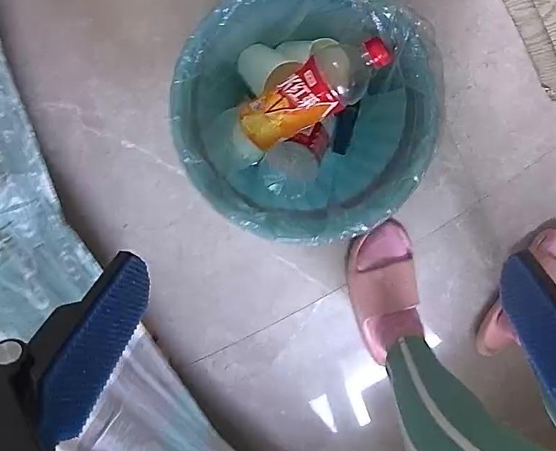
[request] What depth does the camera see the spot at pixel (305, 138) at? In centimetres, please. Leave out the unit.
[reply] 47.4
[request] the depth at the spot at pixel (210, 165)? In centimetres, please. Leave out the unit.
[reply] 40.3
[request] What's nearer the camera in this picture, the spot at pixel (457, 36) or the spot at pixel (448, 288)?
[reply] spot at pixel (457, 36)
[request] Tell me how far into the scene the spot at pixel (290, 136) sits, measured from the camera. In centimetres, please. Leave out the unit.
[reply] 44.8
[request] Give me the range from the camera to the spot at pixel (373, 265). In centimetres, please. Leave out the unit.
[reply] 64.8
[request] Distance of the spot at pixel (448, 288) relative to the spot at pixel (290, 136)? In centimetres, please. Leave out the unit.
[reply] 42.0
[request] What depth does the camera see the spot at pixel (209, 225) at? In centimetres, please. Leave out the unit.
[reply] 65.3
